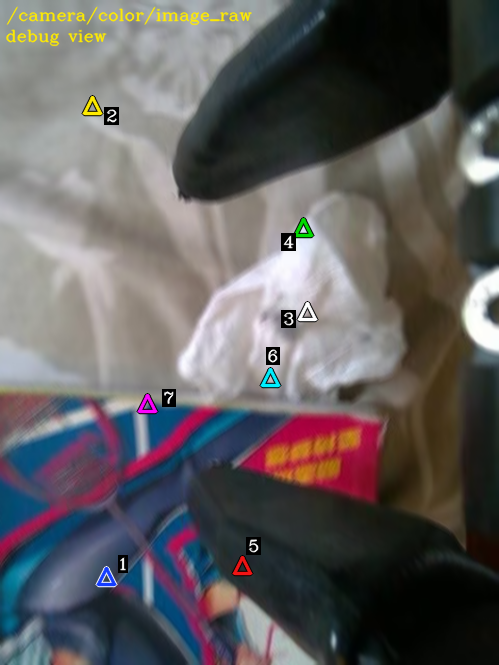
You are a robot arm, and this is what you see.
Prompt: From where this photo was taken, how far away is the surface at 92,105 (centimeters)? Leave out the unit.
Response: 14.0

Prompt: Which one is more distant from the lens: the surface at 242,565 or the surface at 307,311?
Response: surface at 307,311

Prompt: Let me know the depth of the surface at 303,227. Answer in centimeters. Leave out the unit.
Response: 10.4

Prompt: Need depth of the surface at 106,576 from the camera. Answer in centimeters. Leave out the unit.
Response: 13.9

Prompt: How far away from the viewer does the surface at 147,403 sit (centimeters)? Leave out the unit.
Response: 12.9

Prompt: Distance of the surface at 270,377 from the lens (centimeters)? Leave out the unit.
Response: 12.6

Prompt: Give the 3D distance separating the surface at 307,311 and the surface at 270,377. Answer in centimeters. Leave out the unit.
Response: 2.4

